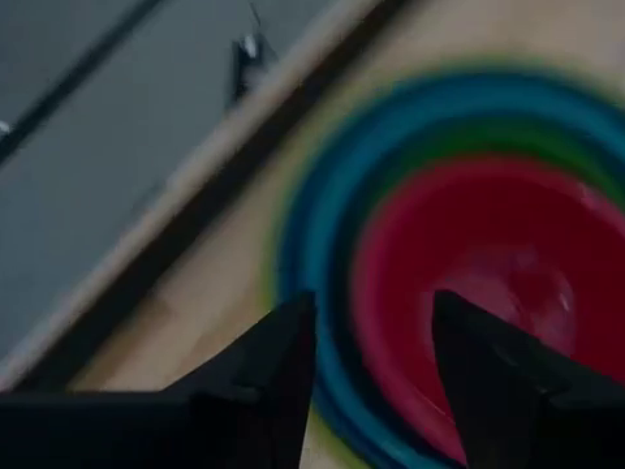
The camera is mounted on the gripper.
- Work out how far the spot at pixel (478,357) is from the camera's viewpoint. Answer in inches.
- Its depth is about 3.0 inches.
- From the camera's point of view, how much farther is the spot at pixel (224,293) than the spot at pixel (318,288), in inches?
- Something like 3.2 inches.
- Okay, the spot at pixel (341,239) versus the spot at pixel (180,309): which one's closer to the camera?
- The spot at pixel (341,239), by the look of it.
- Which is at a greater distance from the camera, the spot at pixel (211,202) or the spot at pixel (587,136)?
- The spot at pixel (211,202), by depth.
